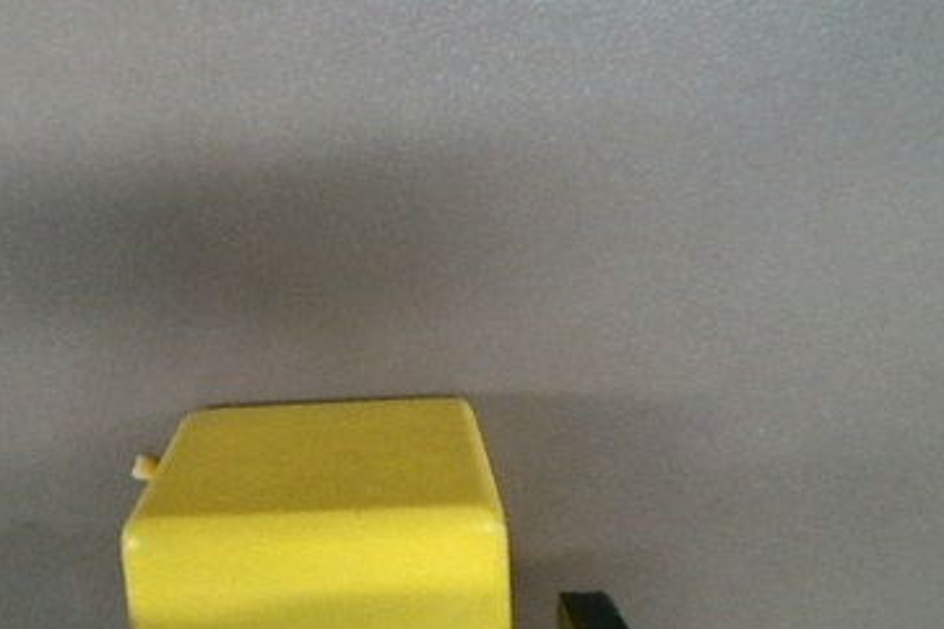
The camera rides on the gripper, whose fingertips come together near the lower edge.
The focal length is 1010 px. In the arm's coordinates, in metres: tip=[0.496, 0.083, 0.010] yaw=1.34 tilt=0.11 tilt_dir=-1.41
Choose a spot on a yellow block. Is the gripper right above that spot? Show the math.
Yellow block: at (318, 619)
Going straight down, the gripper lands at: (262, 614)
Gap right in the image ~ 0.014 m
Gap up in the image ~ 0.021 m
Image right, in the arm's axes = (cos(yaw), sin(yaw)) = (cos(1.34), sin(1.34)) = (0.229, 0.973)
Image up, in the arm's axes = (-sin(yaw), cos(yaw)) = (-0.973, 0.229)
Move = gap right * image right + gap up * image up = 0.014 * (0.229, 0.973) + 0.021 * (-0.973, 0.229) = (-0.017, 0.018) m
Goal = tip + move = (0.496, 0.083) + (-0.017, 0.018) = (0.479, 0.101) m
Distance to move = sqrt((-0.017)**2 + 0.018**2) = 0.025 m
Lined up (within 0.02 m)? 0.025 >= 0.02, so no
